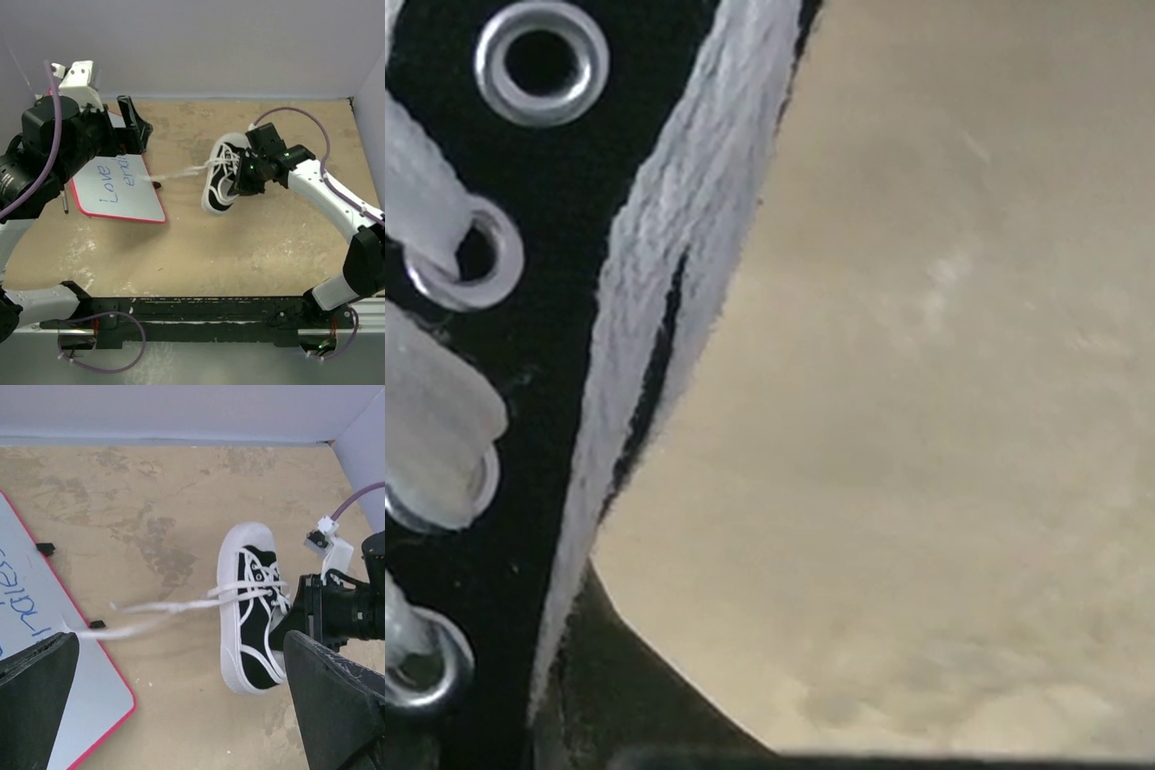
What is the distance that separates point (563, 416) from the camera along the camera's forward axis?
0.075m

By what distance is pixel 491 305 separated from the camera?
7.1 centimetres

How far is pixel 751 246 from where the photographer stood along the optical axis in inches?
10.29

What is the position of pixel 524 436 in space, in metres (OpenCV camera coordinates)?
(-0.017, 0.003, 0.075)

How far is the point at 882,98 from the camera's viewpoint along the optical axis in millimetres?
241

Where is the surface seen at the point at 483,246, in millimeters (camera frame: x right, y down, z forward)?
(-19, -9, 71)

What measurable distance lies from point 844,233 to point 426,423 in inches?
7.56

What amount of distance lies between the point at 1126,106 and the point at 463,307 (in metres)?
0.189

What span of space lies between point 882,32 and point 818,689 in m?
0.174

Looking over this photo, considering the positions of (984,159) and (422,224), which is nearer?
(422,224)

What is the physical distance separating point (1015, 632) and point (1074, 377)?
7.1 cm

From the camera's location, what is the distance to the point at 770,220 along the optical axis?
0.845 ft

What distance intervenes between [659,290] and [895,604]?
23.3cm

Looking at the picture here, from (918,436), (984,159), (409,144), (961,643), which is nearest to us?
(409,144)

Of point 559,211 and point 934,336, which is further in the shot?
point 934,336

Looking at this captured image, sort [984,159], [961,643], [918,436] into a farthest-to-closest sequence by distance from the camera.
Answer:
[961,643] > [918,436] > [984,159]

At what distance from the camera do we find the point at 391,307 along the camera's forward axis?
0.068 m

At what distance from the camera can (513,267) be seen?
0.070 m

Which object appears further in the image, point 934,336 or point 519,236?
point 934,336

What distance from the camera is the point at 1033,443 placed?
26.8 cm

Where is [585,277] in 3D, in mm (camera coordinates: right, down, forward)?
(-12, -7, 72)

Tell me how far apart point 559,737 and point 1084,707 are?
0.242 metres

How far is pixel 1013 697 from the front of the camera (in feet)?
0.985
